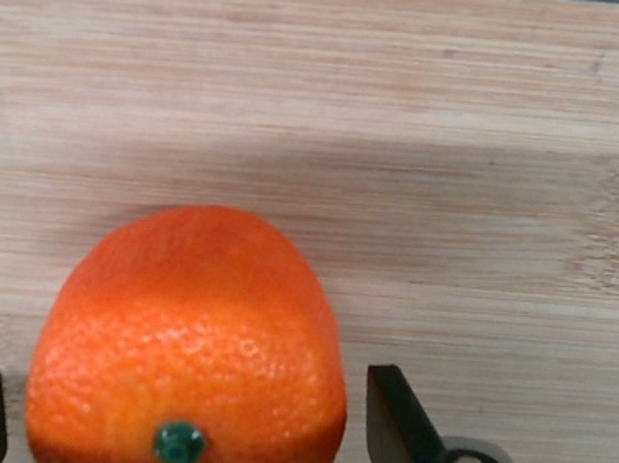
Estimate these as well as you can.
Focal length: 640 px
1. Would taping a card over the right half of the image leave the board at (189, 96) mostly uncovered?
Yes
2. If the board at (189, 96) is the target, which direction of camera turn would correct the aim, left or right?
Left
